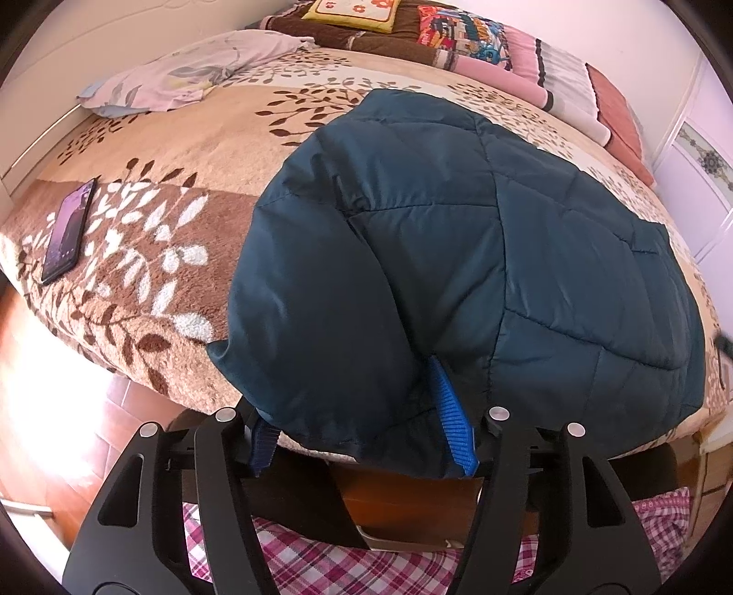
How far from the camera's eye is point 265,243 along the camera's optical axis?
0.10 metres

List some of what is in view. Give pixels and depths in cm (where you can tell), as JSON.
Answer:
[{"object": "dark teal quilted jacket", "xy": [435, 238], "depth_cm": 12.2}, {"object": "black phone", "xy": [69, 229]}, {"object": "pale pillow", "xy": [197, 69]}]

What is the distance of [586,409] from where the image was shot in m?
0.11

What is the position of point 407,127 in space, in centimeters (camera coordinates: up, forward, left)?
(10.5, 15.5, -2.8)

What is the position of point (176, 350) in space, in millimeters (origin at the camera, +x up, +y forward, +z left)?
(-38, 155, 124)

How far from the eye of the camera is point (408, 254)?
0.12 meters

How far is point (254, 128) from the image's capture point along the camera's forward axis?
29.0 cm

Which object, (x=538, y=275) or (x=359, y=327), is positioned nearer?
(x=359, y=327)

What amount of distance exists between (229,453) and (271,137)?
321mm

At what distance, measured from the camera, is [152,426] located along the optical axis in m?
0.06

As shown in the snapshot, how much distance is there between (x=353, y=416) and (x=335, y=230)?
0.229ft

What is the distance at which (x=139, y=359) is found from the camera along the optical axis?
150 mm

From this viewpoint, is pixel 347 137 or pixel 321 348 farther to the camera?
pixel 347 137

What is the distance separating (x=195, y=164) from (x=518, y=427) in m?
0.34

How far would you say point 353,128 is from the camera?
14.1cm

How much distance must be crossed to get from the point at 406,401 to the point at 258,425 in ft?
0.20

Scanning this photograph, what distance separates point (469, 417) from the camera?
75mm

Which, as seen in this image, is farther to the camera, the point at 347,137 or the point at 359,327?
the point at 347,137
